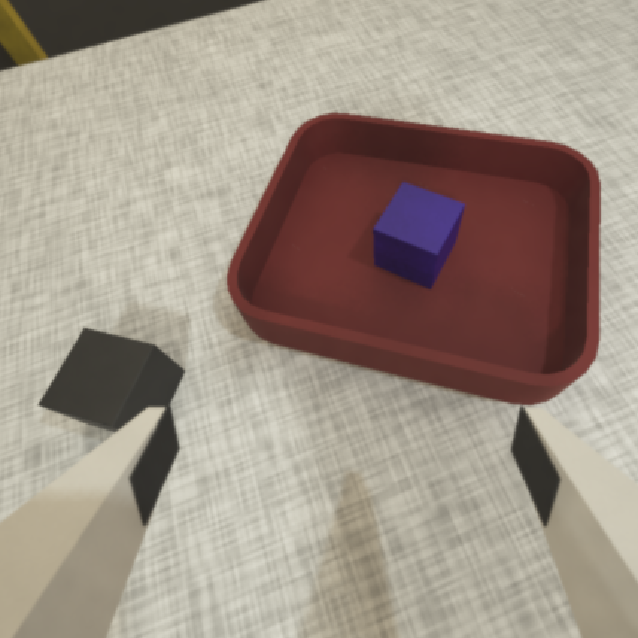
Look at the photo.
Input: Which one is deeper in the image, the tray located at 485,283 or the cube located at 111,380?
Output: tray
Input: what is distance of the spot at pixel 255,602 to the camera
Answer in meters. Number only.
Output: 0.205
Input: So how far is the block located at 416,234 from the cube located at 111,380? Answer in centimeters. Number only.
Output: 16.5
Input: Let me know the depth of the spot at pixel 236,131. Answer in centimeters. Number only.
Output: 33.6
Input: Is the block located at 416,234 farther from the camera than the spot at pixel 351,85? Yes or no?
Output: No
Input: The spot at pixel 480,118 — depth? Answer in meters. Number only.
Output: 0.312
